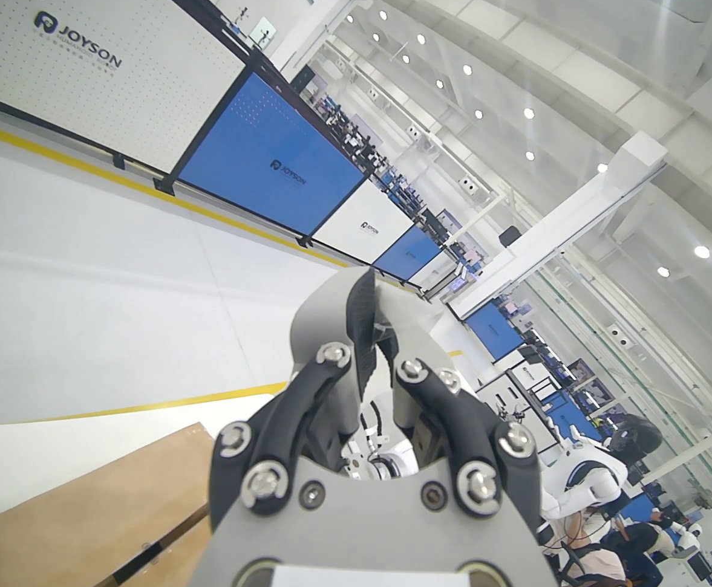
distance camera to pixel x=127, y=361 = 47.3 inches
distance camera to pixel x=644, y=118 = 154.9 inches
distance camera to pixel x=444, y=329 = 221.0 inches
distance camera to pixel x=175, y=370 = 52.3 inches
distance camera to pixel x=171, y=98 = 68.9 inches
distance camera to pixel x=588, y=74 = 169.0 inches
